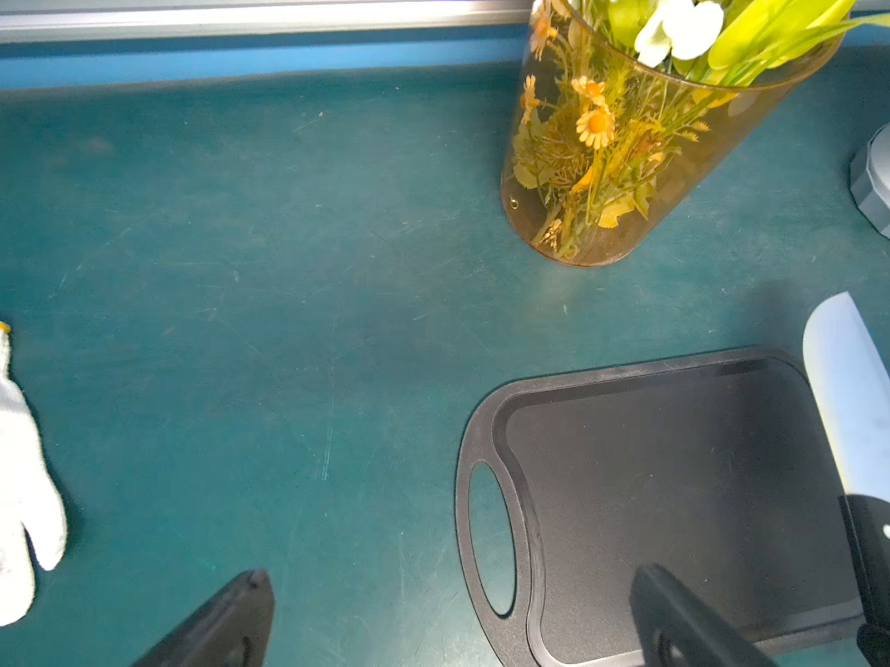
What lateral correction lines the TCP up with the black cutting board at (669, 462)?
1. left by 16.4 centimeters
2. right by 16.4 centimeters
2
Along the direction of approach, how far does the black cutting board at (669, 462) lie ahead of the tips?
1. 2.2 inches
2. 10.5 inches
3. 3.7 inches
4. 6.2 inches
4
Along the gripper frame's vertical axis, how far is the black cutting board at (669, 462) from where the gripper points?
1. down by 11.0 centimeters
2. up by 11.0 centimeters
1
